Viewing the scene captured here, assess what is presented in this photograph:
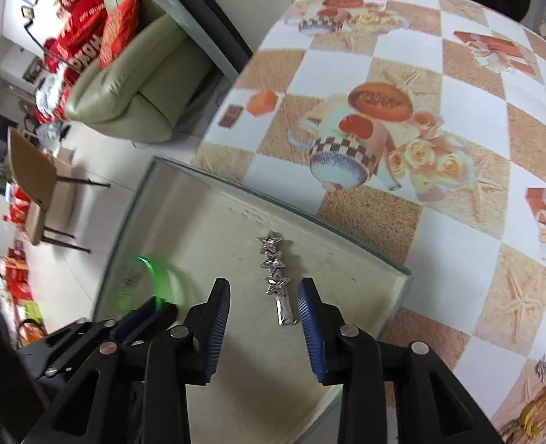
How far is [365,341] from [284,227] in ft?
0.336

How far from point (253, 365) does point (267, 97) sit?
0.221 meters

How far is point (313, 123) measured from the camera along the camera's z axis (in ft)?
0.590

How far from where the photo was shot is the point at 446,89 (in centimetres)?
14.0

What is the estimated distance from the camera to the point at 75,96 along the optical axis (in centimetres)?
89.2

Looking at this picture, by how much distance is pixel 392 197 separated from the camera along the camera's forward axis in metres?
0.146

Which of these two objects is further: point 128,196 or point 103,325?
point 128,196

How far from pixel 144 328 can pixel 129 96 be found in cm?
76.5

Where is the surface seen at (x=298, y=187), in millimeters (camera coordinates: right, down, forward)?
(18, -25, 173)

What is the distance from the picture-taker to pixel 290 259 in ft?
0.519

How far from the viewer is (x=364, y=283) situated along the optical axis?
13.8 centimetres

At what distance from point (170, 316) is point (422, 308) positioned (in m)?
0.175

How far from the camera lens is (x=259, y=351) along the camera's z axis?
15.0 cm

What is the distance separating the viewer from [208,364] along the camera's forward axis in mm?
69

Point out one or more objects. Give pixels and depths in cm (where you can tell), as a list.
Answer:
- chair (32, 176)
- silver star hair clip (278, 281): 15.2 cm

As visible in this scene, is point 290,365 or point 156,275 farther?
point 156,275

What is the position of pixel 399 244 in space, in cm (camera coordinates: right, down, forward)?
(7.9, 1.4, 13.8)
